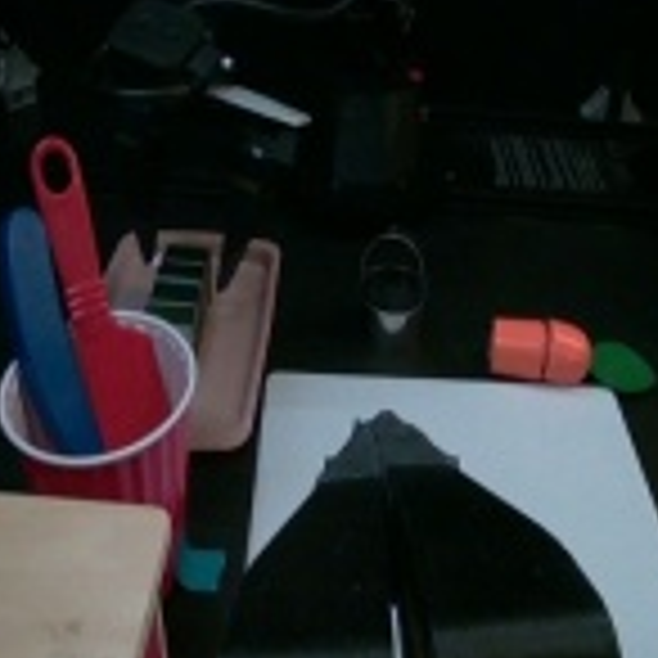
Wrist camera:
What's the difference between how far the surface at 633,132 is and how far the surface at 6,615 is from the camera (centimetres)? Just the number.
61.1
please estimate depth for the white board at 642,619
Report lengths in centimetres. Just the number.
42.9
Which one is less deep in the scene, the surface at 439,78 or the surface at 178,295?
surface at 178,295
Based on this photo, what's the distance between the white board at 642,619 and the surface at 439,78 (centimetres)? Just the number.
64.4
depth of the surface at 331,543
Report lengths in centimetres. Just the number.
10.1
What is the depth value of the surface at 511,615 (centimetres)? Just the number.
7.8
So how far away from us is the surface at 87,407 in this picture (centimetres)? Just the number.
36.2
